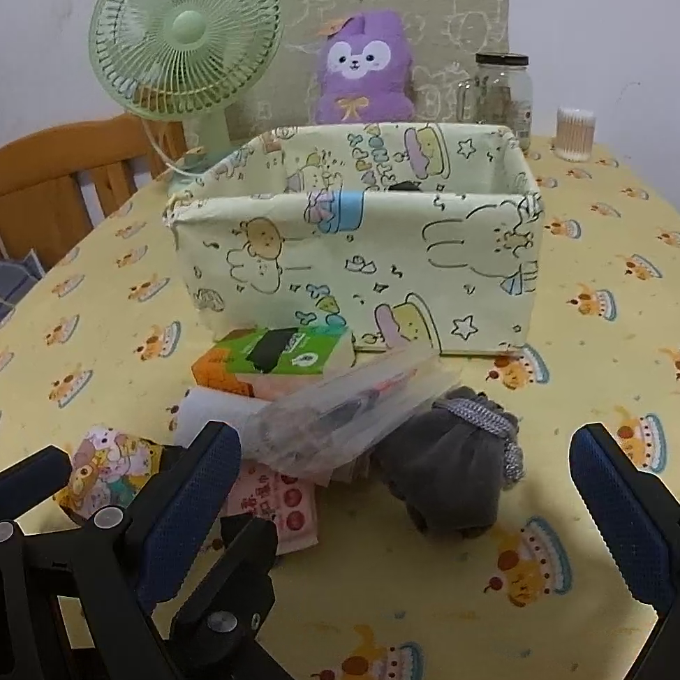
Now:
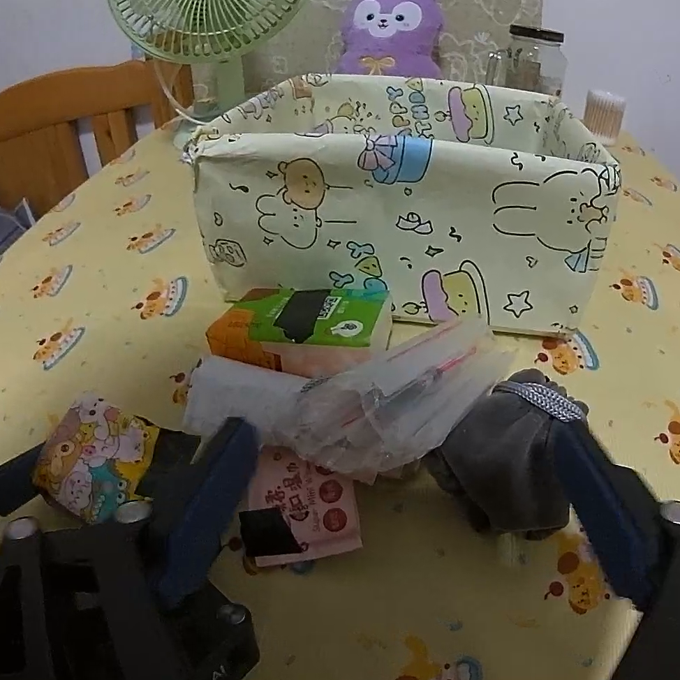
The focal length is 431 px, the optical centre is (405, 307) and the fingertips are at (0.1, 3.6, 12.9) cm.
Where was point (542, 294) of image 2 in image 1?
[484, 317]
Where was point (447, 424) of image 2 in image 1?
[374, 435]
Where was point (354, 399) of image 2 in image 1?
[295, 417]
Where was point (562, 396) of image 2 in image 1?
[487, 409]
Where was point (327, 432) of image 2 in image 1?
[281, 445]
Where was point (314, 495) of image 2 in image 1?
[279, 501]
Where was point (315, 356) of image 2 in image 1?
[279, 384]
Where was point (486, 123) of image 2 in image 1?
[442, 159]
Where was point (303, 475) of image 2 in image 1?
[271, 485]
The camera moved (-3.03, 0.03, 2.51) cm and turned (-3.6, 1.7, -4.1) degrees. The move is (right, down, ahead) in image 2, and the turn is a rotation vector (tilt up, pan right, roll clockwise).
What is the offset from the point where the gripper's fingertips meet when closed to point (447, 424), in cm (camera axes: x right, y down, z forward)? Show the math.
In image 1: (374, 435)
Lens distortion: small
Corrected for the turn = (374, 435) rotated by (3.6, -1.7, 4.1) degrees = (354, 403)
Shift in x = 354 - 447 = -93 px
Pixels from centre = 354 - 405 = -51 px
Depth = (focal length * move right - pixels from centre * move ahead) / shift = (431 * (-3.03) - (-51) * 2.51) / (-93) = (-1305.93 - (-128.01)) / (-93) = -1177.92 / (-93) = 12.7 cm
Right of the camera = (x - centre x) * depth / focal length = (447 - 405) * 12.7 / 431 = 1.2 cm
Down from the camera = (y - centre y) * depth / focal length = (424 - 307) * 12.7 / 431 = 3.4 cm
From the fingertips = (right, down, depth) - fingertips = (1.2, 3.4, 12.7) - (0.1, 3.6, 12.9) = (1.1, -0.2, -0.2) cm
Would closing now pinch that exact spot? yes
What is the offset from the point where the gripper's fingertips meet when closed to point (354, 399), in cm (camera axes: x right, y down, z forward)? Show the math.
In image 1: (295, 417)
Lens distortion: small
Corrected for the turn = (295, 417) rotated by (3.6, -1.7, 4.1) degrees = (276, 381)
Shift in x = 276 - 354 = -78 px
Pixels from centre = 276 - 405 = -129 px
Depth = (focal length * move right - pixels from centre * move ahead) / shift = (431 * (-3.03) - (-129) * 2.51) / (-78) = (-1305.93 - (-323.79)) / (-78) = -982.14 / (-78) = 12.6 cm
Right of the camera = (x - centre x) * depth / focal length = (354 - 405) * 12.6 / 431 = -1.5 cm
Down from the camera = (y - centre y) * depth / focal length = (399 - 307) * 12.6 / 431 = 2.7 cm
From the fingertips = (right, down, depth) - fingertips = (-1.5, 2.7, 12.6) - (0.1, 3.6, 12.9) = (-1.6, -0.9, -0.3) cm
Would closing now pinch that exact spot? yes
